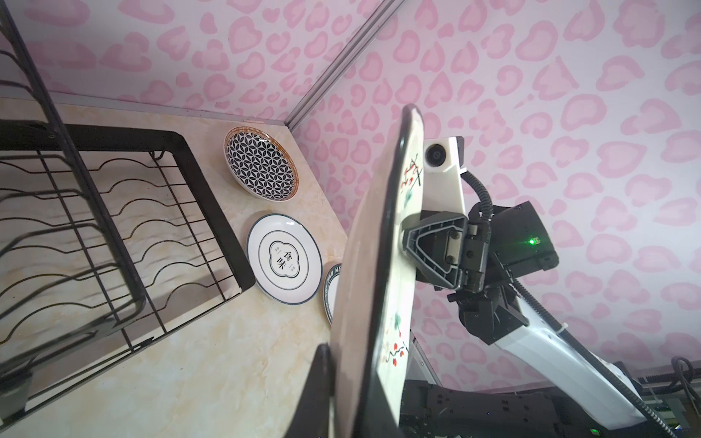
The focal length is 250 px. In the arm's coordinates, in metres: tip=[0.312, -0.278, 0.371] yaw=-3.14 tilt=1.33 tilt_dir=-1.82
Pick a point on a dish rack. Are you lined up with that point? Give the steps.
Dish rack: at (157, 234)
Where the gripper would land if lowered vertically: (118, 427)
Offset right in the image ≈ -0.067 m (as if seen from straight overhead; perspective puts the point's pixel right of the landing spot)
Offset up in the image ≈ 0.220 m
Image right, in the arm's axes = (cos(yaw), sin(yaw)) = (cos(-3.14), sin(-3.14)) = (-1.000, -0.002)
Image up, in the arm's axes = (-sin(yaw), cos(yaw)) = (0.002, -1.000)
Move = offset right * image right + offset up * image up = -0.067 * (-1.000, -0.002) + 0.220 * (0.002, -1.000) = (0.067, -0.220) m
Goal = tip + move = (0.312, -0.278) + (0.067, -0.220) = (0.379, -0.498) m
Distance to move = sqrt(0.067^2 + (-0.220)^2) = 0.230 m
Lined up (within 0.02 m)? 0.230 >= 0.02, so no
